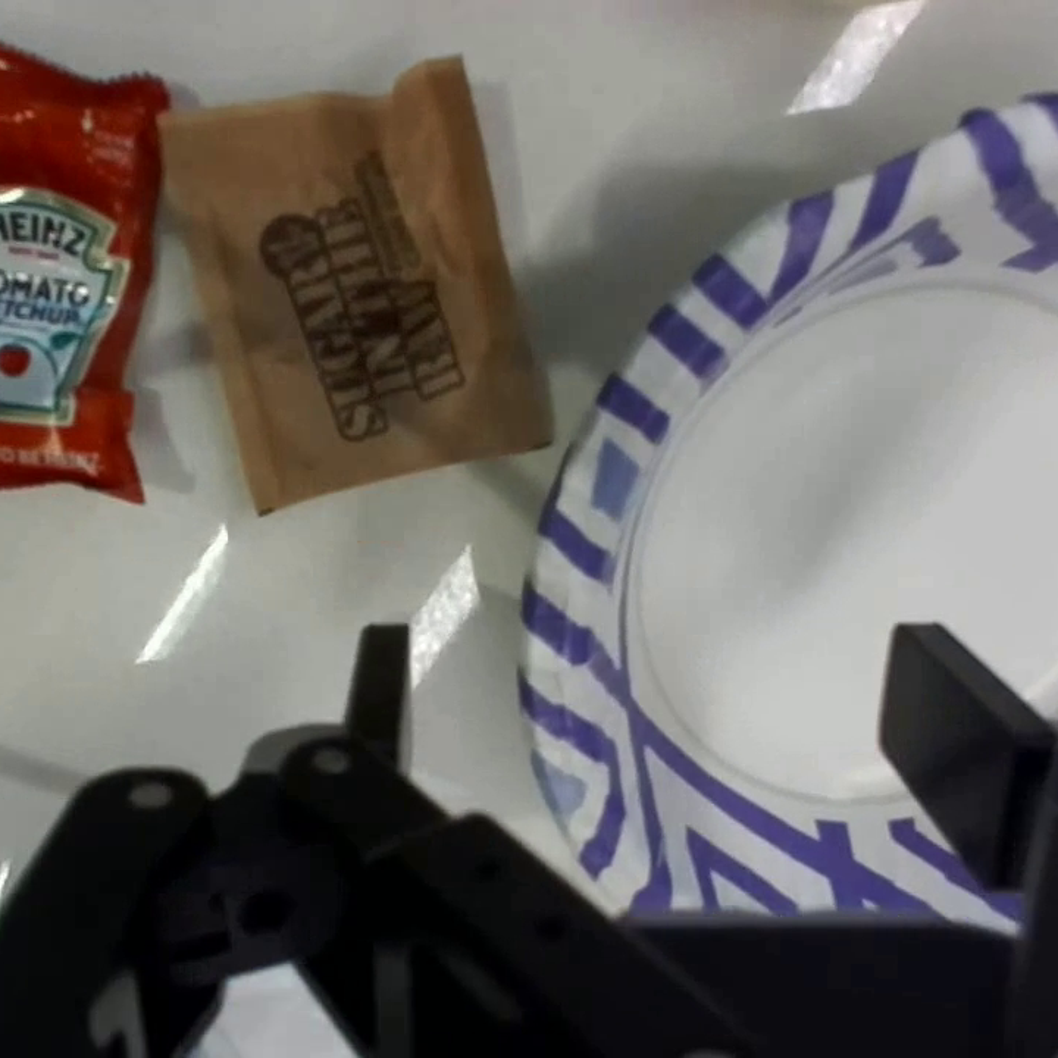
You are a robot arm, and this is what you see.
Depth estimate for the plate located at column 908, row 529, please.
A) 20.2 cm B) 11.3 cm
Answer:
A)
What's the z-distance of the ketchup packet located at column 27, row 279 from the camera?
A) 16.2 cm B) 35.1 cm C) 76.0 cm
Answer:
A)
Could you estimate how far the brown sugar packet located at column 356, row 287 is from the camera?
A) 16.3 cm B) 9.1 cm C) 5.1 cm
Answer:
A)
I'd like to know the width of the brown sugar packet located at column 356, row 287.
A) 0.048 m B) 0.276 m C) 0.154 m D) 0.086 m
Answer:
A)
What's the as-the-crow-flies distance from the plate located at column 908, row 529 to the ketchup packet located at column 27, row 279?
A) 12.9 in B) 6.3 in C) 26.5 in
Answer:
B)
